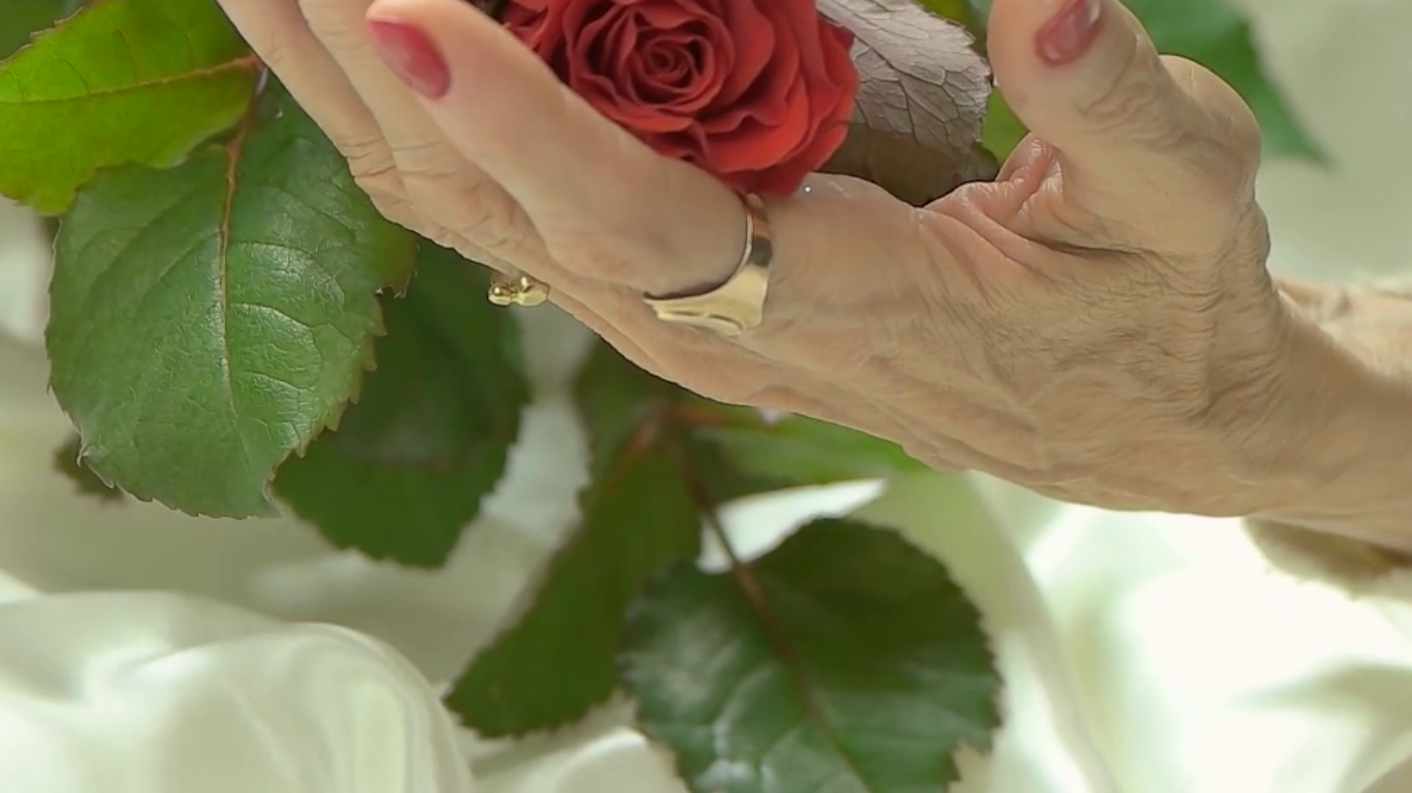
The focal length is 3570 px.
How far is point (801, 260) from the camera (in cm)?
44.1
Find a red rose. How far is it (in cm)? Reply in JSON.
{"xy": [692, 44], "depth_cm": 42.6}
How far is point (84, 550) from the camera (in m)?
0.558
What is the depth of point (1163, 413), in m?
0.488
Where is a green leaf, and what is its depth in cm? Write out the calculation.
Location: (219, 312)
Endpoints: (122, 484), (315, 125)
Size in the image = √((315 - 122)² + (484 - 125)²) = 408 px
True size ≈ 5.5 cm
Depth = focal length × true size / size in the image = 3570 × 5.5 / 408 = 48.1 cm
